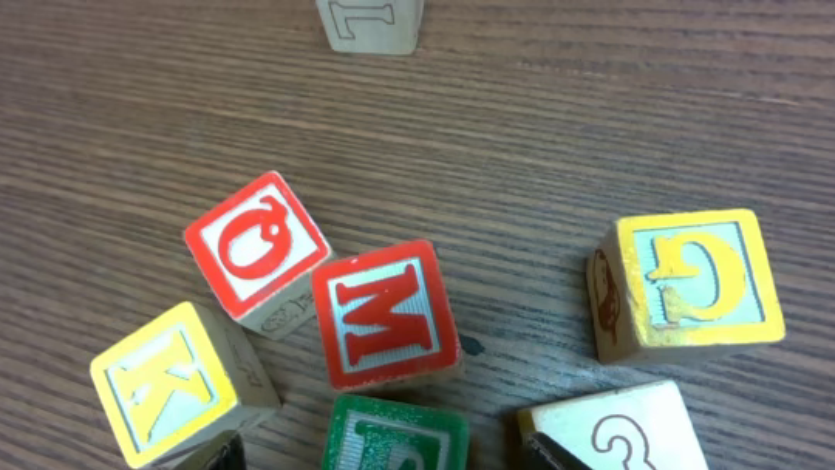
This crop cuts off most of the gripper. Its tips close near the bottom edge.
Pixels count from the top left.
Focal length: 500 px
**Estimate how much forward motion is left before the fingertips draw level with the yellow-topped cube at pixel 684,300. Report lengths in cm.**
2.3

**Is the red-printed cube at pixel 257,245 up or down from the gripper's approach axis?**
up

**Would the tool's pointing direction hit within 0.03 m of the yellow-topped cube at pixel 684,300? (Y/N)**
N

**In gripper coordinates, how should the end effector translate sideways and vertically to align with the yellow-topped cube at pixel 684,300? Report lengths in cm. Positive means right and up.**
6.5, 2.2

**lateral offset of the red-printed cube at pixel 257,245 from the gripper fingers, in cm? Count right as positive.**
-3.0

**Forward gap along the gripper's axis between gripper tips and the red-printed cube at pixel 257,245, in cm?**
4.4

